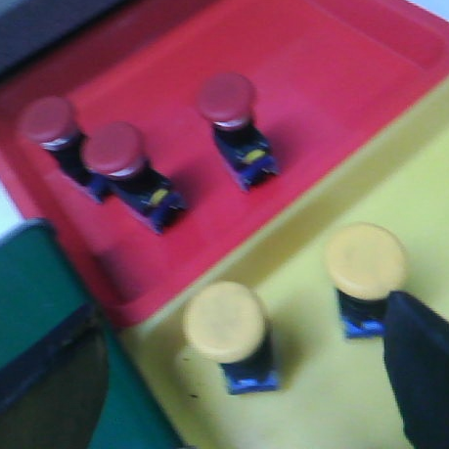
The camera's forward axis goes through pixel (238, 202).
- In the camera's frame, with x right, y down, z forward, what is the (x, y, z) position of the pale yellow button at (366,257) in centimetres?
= (5.9, 2.5, 22.4)
